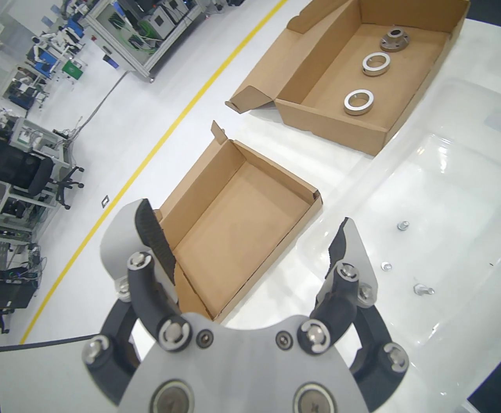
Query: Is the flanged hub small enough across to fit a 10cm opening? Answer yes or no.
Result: yes
